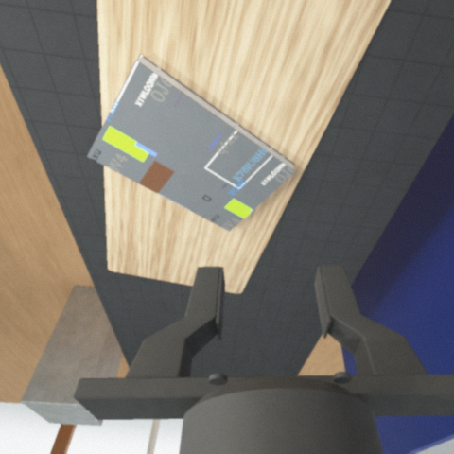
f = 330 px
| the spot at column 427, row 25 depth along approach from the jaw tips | 0.281 m. |
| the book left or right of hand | Left. |
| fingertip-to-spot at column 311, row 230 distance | 0.411 m. |
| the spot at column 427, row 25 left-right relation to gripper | Right. |
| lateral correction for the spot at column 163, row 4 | Left by 0.091 m. |
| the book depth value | 0.413 m. |
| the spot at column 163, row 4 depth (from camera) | 0.316 m. |
